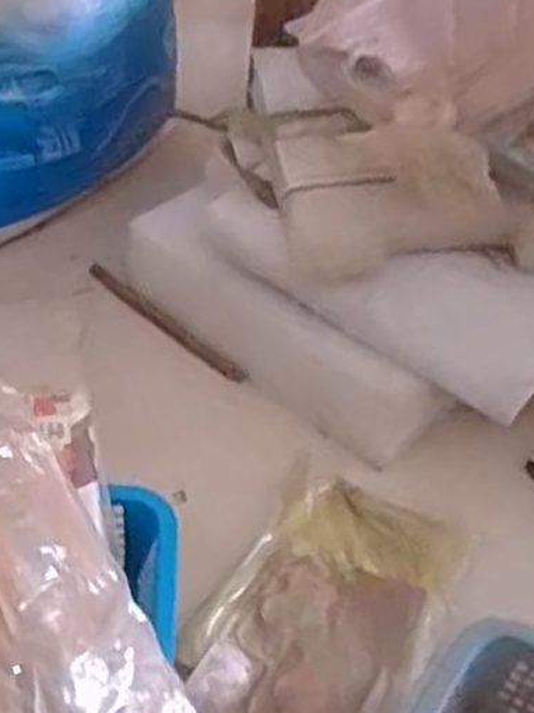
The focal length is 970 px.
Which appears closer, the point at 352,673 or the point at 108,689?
the point at 108,689

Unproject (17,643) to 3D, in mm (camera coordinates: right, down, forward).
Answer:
(-129, 148, 482)

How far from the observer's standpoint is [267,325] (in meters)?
0.828

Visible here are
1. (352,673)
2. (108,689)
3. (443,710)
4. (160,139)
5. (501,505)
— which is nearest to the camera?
(108,689)

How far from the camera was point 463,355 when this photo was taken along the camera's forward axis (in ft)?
2.524

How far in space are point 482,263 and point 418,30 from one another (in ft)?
0.635

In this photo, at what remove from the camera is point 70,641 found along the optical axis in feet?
1.633

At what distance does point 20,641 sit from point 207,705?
17.6cm

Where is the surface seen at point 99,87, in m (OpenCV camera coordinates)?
(-0.145, -0.224, 0.893)

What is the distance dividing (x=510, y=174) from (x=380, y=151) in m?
0.094

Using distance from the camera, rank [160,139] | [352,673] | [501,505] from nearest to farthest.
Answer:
1. [352,673]
2. [501,505]
3. [160,139]

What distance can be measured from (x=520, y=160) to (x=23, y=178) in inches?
17.08

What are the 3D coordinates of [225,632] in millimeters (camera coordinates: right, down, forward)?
(-28, 192, 658)

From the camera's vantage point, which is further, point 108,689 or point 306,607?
point 306,607

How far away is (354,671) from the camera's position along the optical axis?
25.44 inches

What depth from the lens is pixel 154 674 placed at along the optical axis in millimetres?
524

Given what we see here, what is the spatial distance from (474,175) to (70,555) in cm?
37.2

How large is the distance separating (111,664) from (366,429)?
36.0cm

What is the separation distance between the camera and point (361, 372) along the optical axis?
802mm

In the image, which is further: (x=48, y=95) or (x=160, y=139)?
(x=160, y=139)

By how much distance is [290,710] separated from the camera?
24.31 inches

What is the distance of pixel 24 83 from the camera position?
2.812 ft

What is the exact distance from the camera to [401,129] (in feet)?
2.394
